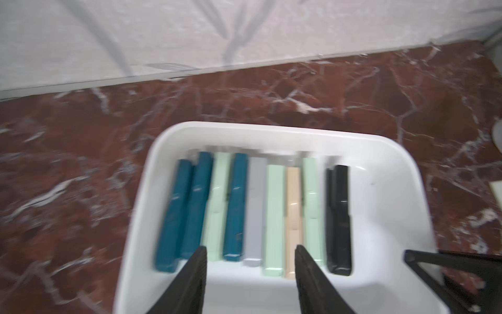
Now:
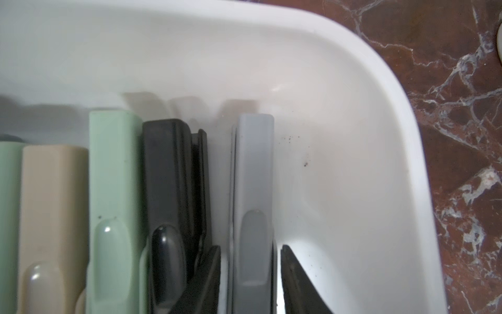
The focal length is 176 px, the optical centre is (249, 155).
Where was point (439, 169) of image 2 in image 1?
[452, 204]
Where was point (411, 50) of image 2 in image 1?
[432, 137]
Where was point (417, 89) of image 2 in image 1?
[436, 159]
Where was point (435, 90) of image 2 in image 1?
[448, 160]
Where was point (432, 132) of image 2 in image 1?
[447, 183]
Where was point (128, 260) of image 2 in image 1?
[315, 212]
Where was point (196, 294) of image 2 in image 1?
on the gripper
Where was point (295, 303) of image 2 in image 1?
on the gripper
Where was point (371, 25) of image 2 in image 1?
[407, 124]
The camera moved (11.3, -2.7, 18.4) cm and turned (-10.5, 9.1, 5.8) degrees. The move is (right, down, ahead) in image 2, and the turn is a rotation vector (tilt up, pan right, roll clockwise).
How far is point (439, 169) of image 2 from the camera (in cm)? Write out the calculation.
In image 1: (452, 204)
Lens distortion: small
Corrected for the turn = (452, 204) rotated by (10.5, -9.1, -5.8) degrees = (395, 150)
Shift in x = 395 - 439 = -44 px
Pixels from centre = 395 - 249 = 146 px
Depth = (focal length · move right - pixels from centre · move ahead) / shift = (176 · 11.3 - 146 · 18.4) / (-44) = (1988.8 - 2686.4) / (-44) = -697.6 / (-44) = 15.9 cm
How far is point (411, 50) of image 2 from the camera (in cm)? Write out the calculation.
In image 1: (432, 137)
Lens distortion: small, but non-square pixels can throw off triangulation
Estimated depth ≈ 17.5 cm
